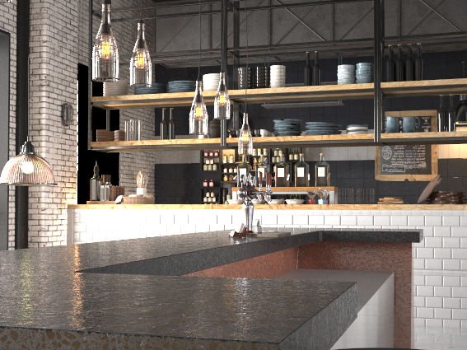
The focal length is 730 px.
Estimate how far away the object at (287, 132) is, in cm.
921.8
